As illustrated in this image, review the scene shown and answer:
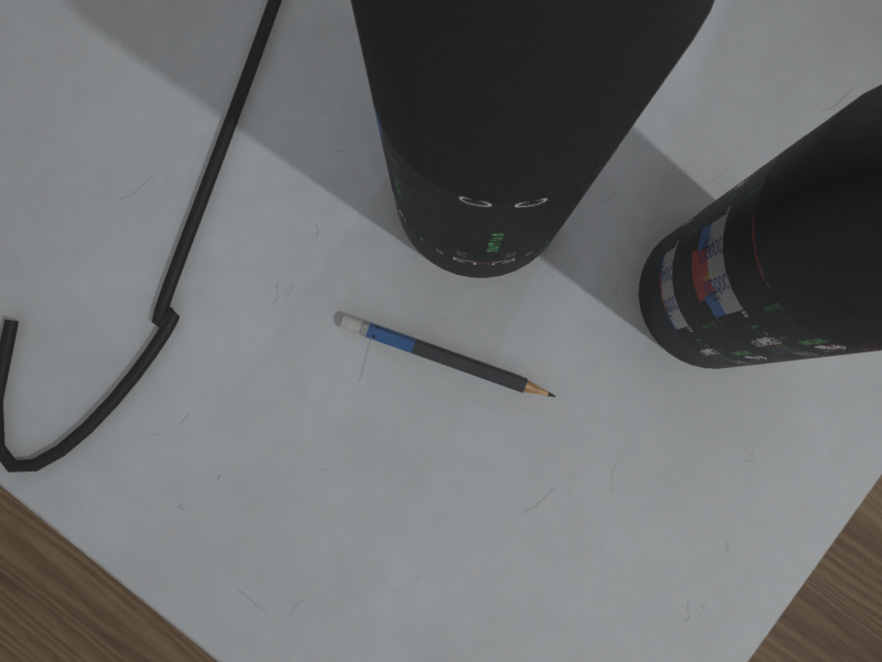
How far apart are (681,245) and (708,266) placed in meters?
0.041

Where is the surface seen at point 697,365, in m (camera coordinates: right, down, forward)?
(0.128, 0.017, 0.399)

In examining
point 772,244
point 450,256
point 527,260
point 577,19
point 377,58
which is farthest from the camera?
point 527,260

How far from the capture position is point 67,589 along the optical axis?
98.1 centimetres

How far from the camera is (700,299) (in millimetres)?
319

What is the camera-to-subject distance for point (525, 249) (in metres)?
0.348

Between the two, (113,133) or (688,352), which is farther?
(113,133)

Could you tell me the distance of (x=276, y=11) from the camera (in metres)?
0.417

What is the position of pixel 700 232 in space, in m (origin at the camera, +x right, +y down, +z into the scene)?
(0.103, -0.039, 0.318)

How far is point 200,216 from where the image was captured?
1.333 feet

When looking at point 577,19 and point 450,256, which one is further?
point 450,256

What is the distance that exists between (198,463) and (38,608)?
0.740 meters

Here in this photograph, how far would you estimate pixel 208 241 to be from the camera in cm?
41.0

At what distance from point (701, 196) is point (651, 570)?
19.1 cm

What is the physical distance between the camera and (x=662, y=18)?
0.544ft

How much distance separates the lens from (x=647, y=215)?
41.2cm

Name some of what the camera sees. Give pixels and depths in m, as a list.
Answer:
- pencil (441, 355): 0.398 m

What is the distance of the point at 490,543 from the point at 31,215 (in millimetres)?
287
